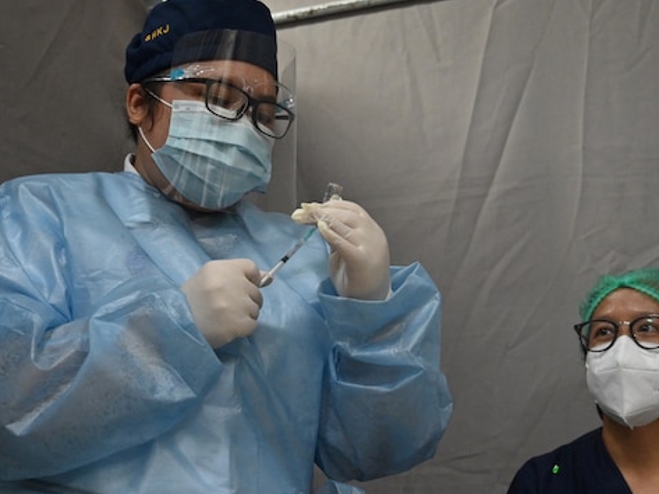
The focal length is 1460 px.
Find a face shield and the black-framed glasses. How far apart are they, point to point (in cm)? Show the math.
Face shield: pixel (248, 95), depth ≈ 194.9 cm
Black-framed glasses: pixel (238, 102), depth ≈ 193.8 cm
Gap across the image ≈ 1.7 cm
Depth gap = 194.9 - 193.8 = 1.1 cm
Total distance = sqrt(gap across the image^2 + depth gap^2) = sqrt(1.7^2 + 1.1^2) = 2.0 cm
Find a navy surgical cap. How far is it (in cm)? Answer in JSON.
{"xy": [202, 35], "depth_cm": 195.6}
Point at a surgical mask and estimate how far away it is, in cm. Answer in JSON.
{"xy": [212, 156], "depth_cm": 193.8}
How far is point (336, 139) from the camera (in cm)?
299.9
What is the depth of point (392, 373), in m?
1.89
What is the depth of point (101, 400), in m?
1.70
